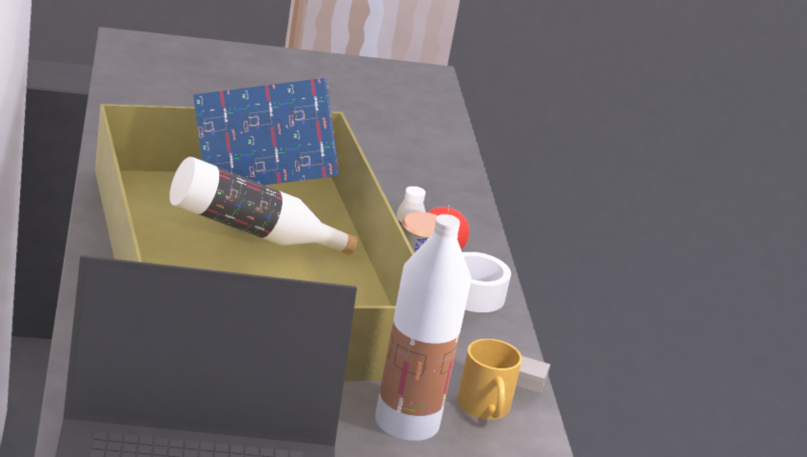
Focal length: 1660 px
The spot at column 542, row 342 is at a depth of 4.3 metres.
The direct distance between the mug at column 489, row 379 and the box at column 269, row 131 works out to 0.6 metres.
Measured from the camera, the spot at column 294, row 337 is 2.1 metres away.
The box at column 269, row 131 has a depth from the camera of 2.6 metres.
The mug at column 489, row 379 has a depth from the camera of 2.2 metres.
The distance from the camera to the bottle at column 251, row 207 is 2.5 metres.
